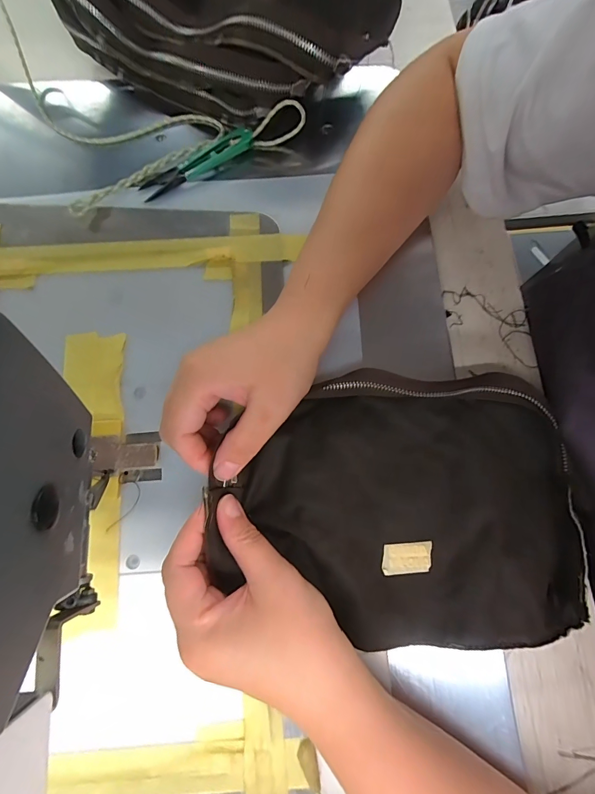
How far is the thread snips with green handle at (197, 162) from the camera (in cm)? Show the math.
Edge pixels: (144, 200), (252, 133)
Real span ≈ 10.8 cm
Span in the image = √((252 − 144)² + (200 − 133)²) = 127 px
Focal length ≈ 350 px
Distance from the camera = focal length × real span / span in the image = 350 × 10.8 / 127 = 29.8 cm
